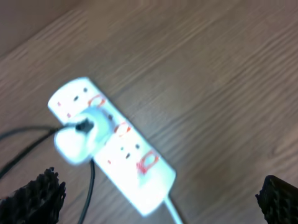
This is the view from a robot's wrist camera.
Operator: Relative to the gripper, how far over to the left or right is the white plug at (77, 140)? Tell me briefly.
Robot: Just about 10.4 cm to the left.
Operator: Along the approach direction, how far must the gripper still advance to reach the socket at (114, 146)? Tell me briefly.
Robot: About 14.8 cm along the axis.
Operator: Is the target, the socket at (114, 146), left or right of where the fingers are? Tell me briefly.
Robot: Confirmed: left.
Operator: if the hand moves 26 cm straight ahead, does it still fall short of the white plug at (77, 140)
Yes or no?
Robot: no
